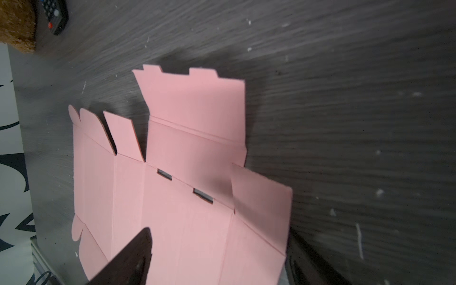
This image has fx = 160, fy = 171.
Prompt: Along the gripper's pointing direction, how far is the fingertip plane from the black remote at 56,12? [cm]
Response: 20.7

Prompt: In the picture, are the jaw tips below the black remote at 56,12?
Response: yes

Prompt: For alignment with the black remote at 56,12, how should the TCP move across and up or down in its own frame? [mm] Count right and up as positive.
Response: [-213, 140]

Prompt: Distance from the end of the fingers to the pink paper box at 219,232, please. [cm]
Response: 2.6

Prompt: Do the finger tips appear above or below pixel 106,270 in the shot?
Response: above

